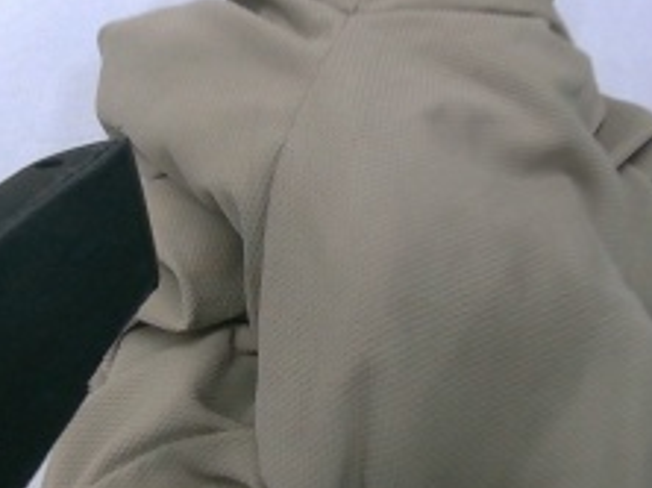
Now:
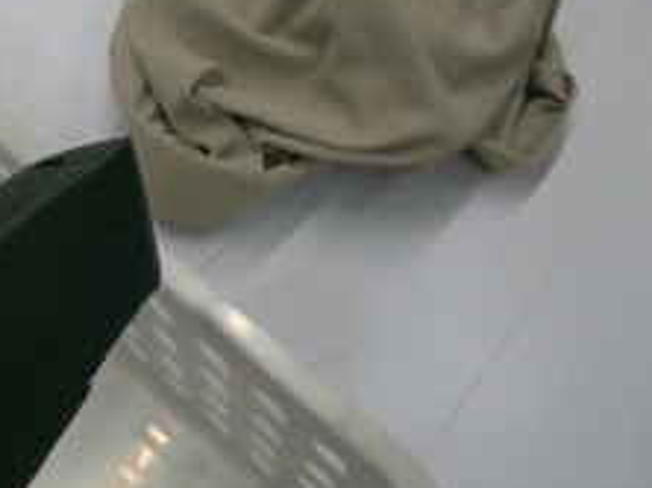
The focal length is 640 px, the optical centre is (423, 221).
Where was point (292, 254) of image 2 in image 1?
out of view
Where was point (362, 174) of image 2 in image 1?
out of view
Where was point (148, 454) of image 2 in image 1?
out of view
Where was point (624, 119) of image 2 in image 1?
out of view
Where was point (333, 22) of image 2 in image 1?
out of view
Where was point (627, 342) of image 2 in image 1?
out of view
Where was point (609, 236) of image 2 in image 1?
out of view
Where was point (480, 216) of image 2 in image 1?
out of view
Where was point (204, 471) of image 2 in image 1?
out of view
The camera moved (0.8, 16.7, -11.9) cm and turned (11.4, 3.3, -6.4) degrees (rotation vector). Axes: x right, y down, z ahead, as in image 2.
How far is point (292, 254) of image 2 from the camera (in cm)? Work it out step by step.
Same point in image 1: out of view, so can't triangulate
Depth by eye ≈ 21.6 cm
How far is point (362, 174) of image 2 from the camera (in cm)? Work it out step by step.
Same point in image 1: out of view, so can't triangulate
Depth by eye ≈ 23.8 cm
